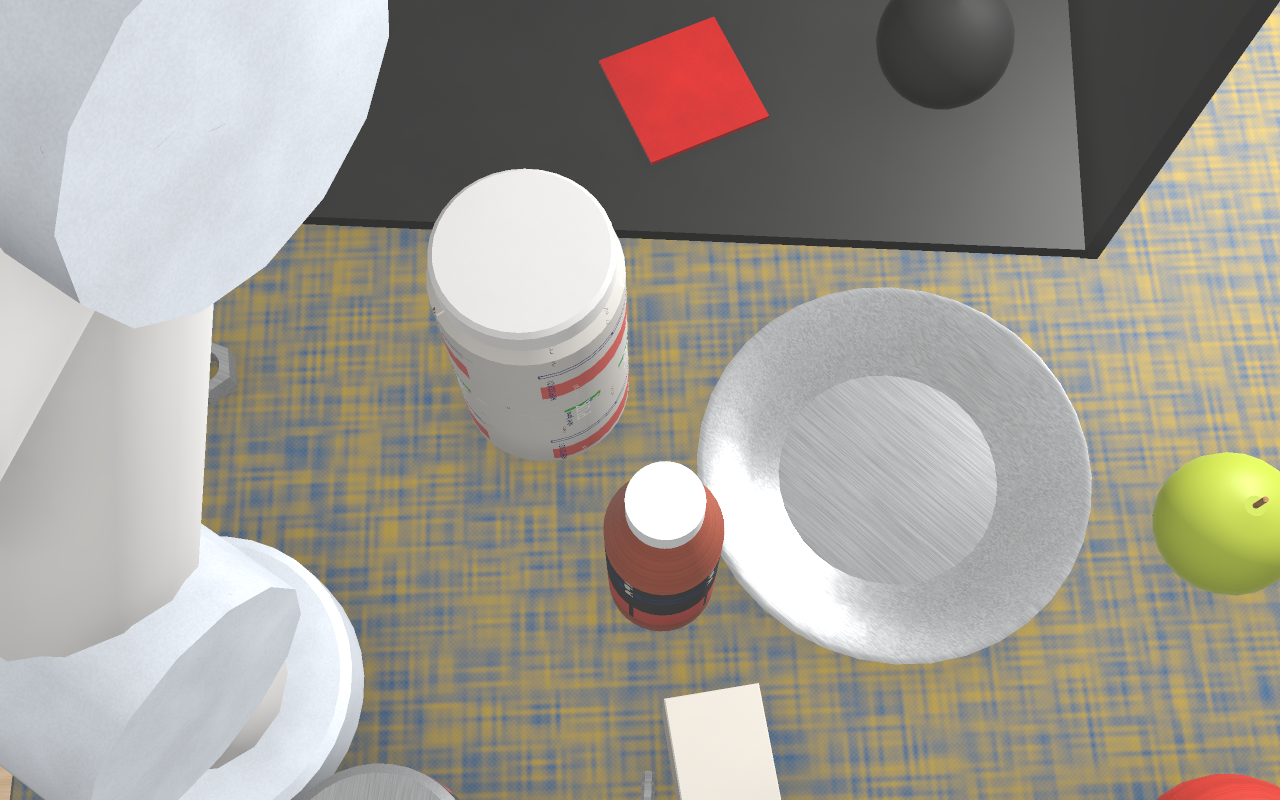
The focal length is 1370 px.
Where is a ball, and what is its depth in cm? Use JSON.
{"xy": [944, 49], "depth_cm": 64.5}
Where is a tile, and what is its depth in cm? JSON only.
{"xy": [683, 90], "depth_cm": 70.1}
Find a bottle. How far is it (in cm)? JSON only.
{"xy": [663, 546], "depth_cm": 50.6}
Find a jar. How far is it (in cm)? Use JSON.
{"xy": [532, 311], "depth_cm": 51.0}
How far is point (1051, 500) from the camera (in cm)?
62.3
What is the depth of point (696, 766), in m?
0.55
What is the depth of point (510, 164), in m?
0.69
